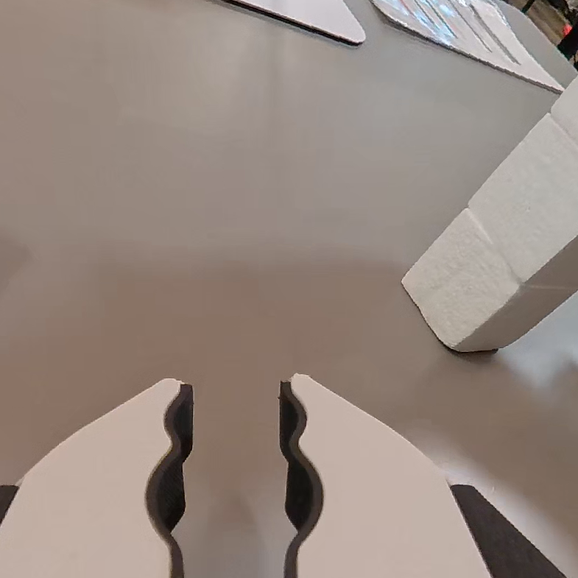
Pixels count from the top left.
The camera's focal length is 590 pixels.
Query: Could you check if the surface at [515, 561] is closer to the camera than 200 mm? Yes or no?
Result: Yes.
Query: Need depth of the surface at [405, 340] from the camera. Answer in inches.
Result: 11.5
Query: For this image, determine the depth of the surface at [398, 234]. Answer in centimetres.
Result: 35.9
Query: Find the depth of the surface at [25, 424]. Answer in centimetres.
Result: 16.5
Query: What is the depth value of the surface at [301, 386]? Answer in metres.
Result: 0.119
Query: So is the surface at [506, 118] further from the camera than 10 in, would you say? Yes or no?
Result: Yes.
